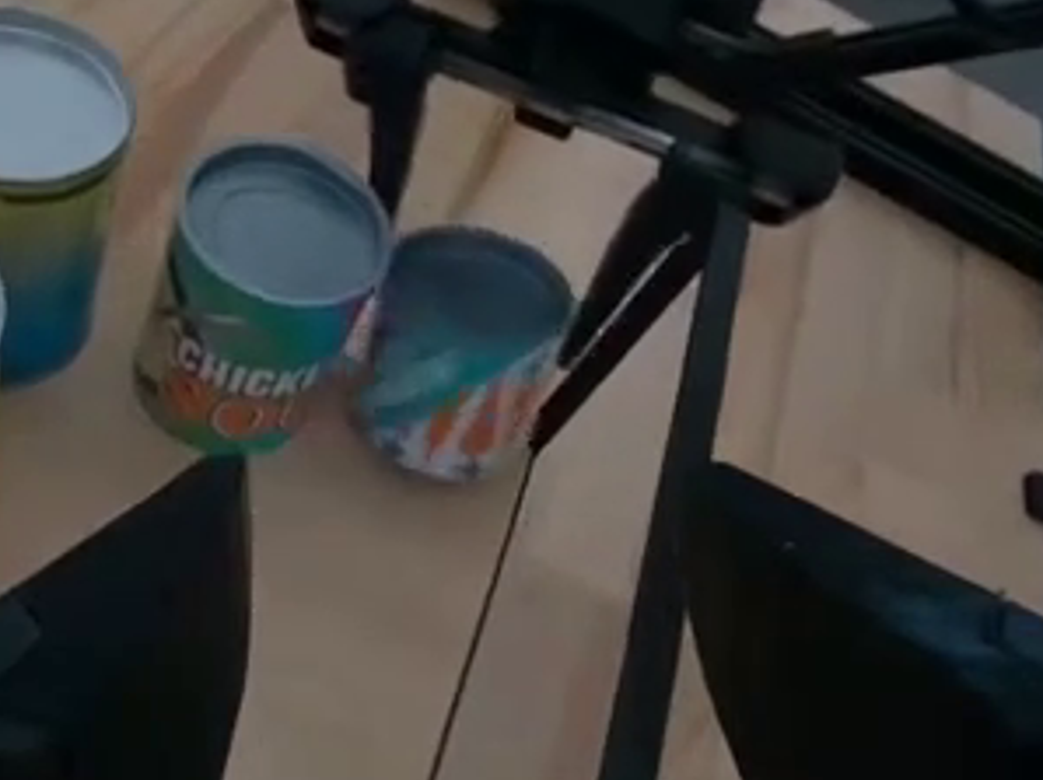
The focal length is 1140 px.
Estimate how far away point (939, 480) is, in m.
0.55
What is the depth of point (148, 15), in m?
0.57
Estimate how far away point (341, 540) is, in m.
0.38
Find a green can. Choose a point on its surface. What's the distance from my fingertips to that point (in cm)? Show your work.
Where the fingertips would meet: at (487, 523), depth ≈ 11.0 cm
Green can: at (278, 257), depth ≈ 33.0 cm
Forward = object depth - fingertip depth = 33.0 - 11.0 = 22.0 cm
Right of the fingertips ≈ -4.0 cm
Down from the fingertips ≈ -3.9 cm
Straight-line distance = √(forward² + right² + down²) = √(22.0² + (-4.0)² + (-3.9)²) = 22.7 cm
